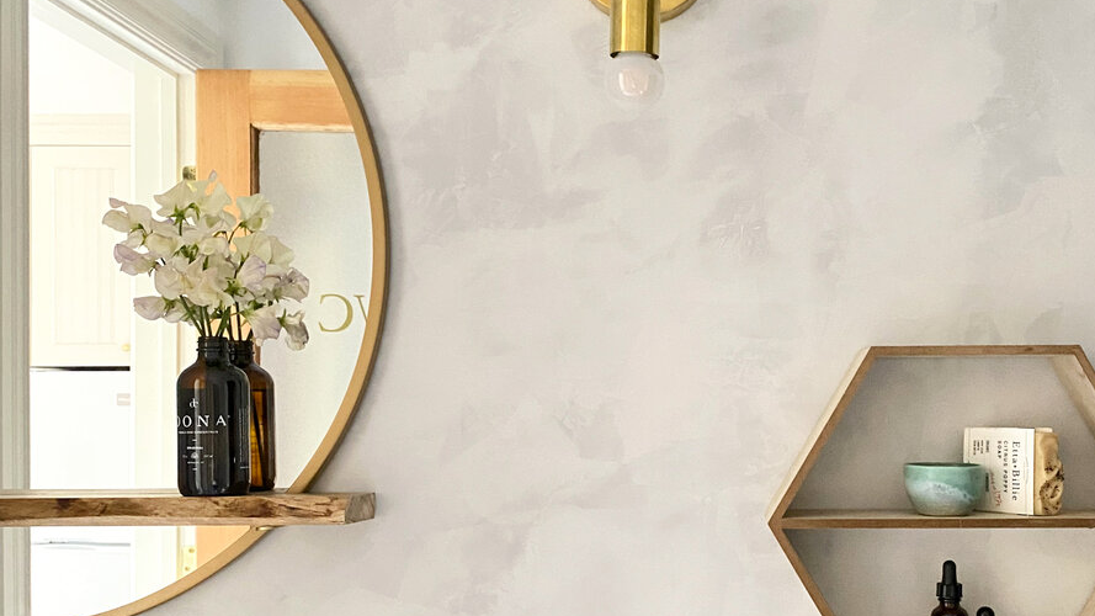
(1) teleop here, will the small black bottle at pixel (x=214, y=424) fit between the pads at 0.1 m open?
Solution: yes
